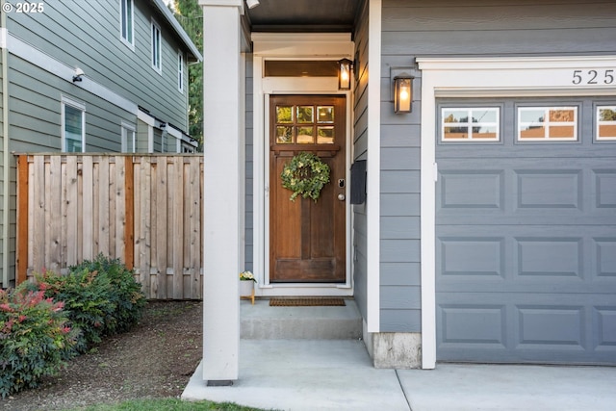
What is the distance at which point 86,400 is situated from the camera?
3119 mm

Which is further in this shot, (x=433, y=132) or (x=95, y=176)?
(x=95, y=176)

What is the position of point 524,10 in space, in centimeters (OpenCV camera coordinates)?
(166, -150, 358)

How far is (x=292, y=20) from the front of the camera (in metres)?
4.70

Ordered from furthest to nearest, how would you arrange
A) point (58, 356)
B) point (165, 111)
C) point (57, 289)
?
point (165, 111) → point (57, 289) → point (58, 356)

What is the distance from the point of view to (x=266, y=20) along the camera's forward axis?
4.69m

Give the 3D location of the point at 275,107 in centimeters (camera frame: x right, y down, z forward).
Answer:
(-34, -104, 496)

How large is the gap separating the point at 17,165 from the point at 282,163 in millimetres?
3175

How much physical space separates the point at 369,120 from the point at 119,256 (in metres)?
3.70

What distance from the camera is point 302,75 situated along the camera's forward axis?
194 inches

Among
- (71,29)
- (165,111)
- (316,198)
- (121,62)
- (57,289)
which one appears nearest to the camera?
(57,289)

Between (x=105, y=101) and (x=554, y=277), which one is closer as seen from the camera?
(x=554, y=277)

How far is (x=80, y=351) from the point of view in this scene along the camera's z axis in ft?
13.3

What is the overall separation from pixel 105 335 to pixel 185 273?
57.0 inches

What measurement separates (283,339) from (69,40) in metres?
5.43

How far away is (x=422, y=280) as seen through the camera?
11.8ft

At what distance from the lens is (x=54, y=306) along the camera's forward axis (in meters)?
3.44

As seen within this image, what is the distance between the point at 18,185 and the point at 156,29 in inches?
249

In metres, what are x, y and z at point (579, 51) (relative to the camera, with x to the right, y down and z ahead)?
(2.07, -1.17, 3.56)

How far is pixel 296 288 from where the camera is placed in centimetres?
488

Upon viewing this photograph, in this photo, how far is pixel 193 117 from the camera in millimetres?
18969

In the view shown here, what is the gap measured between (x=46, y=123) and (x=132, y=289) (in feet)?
9.56

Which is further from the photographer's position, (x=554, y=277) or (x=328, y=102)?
(x=328, y=102)
